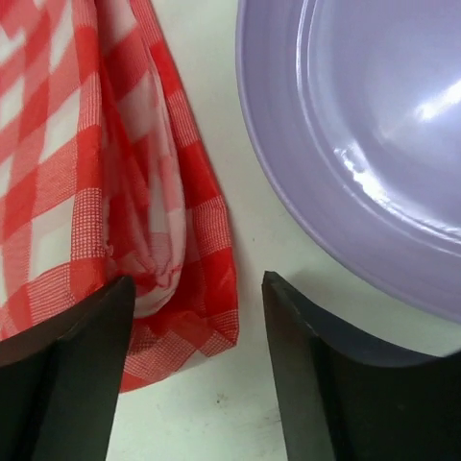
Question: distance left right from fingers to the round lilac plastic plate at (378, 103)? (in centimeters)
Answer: 7.6 to the right

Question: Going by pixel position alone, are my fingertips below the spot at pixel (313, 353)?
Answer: no

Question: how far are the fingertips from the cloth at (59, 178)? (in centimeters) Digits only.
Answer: 7.2

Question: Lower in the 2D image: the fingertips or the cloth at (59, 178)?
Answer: the fingertips

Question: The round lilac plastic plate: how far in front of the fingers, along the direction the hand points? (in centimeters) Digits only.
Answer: 6.2

